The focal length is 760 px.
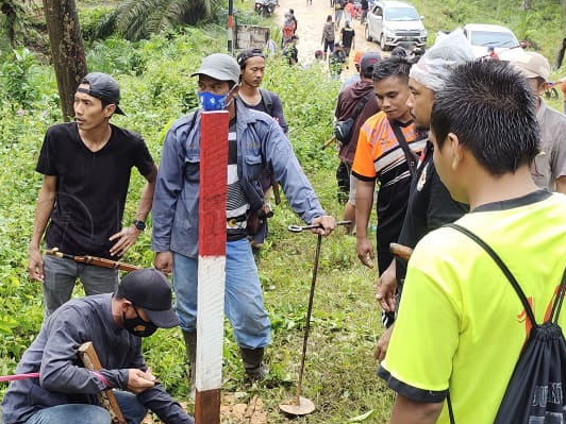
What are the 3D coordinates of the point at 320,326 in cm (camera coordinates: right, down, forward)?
(27, 84, 561)

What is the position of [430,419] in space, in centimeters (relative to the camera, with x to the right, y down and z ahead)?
(36, 51, 192)

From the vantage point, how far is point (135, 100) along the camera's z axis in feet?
38.0

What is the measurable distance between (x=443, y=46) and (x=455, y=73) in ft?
5.16

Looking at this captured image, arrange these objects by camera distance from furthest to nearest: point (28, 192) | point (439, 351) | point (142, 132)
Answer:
point (142, 132), point (28, 192), point (439, 351)

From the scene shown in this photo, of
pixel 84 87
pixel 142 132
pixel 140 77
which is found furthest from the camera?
pixel 140 77

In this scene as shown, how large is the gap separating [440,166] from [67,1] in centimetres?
562

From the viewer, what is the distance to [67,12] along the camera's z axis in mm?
6822

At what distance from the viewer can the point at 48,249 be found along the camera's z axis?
14.7ft

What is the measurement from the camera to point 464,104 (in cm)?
197

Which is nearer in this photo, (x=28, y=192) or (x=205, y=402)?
(x=205, y=402)

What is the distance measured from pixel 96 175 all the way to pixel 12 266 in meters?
1.82

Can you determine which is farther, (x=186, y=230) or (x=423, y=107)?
(x=186, y=230)

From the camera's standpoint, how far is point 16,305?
5.11m

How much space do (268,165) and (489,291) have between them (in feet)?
9.09

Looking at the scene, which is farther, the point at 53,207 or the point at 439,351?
the point at 53,207

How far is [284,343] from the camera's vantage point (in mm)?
5356

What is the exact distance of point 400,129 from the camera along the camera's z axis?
418 cm

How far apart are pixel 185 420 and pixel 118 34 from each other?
19836 mm

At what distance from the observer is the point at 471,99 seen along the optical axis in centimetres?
197

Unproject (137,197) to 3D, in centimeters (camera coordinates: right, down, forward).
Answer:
(-153, -16, 789)

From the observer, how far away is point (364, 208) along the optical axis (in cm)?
445

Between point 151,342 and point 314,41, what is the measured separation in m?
25.1
